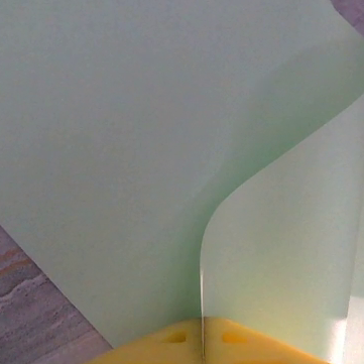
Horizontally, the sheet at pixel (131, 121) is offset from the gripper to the left.
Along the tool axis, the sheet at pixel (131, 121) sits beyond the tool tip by 18 mm.
